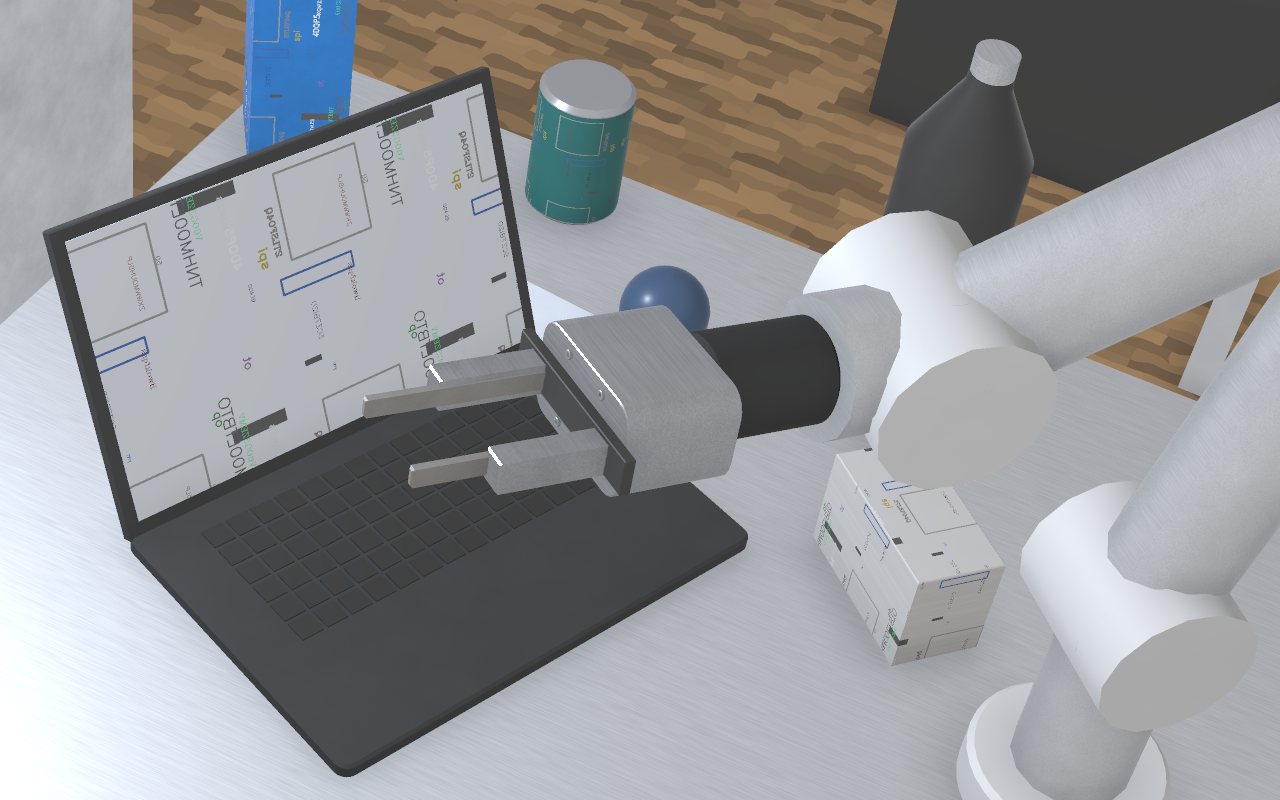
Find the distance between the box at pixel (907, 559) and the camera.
4.8 feet

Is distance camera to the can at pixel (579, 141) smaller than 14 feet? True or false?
true

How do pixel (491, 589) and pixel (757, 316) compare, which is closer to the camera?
pixel (491, 589)

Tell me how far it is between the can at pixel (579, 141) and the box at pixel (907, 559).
1.5 feet

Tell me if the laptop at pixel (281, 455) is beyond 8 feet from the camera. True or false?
false

